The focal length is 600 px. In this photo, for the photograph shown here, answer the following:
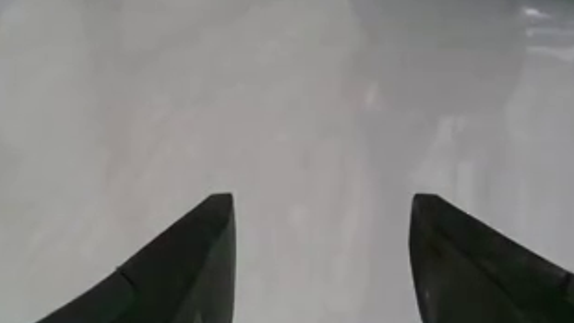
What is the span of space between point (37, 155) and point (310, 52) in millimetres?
177

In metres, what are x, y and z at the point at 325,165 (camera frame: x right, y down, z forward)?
(0.021, 0.001, 0.325)

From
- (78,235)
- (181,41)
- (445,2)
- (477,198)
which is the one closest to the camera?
(78,235)

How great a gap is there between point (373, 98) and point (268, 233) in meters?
0.118

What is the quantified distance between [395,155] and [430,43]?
109 mm

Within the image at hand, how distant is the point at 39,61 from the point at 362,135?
19.5 cm

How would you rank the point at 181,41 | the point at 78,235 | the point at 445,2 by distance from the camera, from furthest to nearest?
the point at 445,2 > the point at 181,41 > the point at 78,235

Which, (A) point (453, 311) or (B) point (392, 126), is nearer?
(A) point (453, 311)

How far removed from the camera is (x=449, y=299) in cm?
9.1

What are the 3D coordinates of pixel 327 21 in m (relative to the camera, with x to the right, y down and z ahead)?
(0.028, -0.096, 0.405)

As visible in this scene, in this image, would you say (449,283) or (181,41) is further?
(181,41)

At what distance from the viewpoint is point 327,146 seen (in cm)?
33.3

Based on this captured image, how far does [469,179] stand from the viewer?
1.087 feet

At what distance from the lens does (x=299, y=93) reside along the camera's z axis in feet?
1.177

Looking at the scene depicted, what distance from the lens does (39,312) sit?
0.834ft

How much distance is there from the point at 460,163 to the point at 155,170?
16.7cm

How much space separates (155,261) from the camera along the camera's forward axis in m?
0.078

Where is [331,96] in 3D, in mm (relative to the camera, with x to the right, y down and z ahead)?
(26, -39, 360)

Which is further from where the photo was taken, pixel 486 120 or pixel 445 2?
pixel 445 2

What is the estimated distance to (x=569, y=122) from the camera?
370 mm

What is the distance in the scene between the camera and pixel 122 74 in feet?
1.147

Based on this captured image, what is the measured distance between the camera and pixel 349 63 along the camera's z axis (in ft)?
1.247

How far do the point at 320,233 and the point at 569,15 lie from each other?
0.283 m
